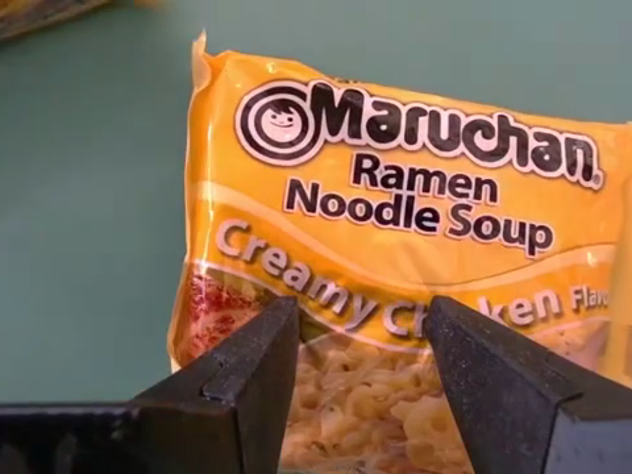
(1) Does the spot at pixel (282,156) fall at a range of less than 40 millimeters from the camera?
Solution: no
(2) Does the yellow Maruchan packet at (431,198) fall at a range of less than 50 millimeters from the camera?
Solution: no
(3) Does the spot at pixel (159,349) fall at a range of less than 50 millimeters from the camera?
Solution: no
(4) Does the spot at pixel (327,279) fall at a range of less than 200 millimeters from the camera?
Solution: yes
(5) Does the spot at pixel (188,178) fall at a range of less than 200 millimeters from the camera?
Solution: yes
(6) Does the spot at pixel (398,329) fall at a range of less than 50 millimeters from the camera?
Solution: no
